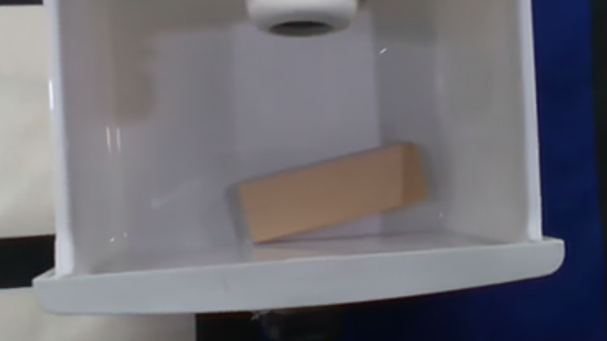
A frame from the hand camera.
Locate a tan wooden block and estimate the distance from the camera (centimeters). <334, 193>, 31.8 cm
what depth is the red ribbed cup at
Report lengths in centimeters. Red ribbed cup not found.
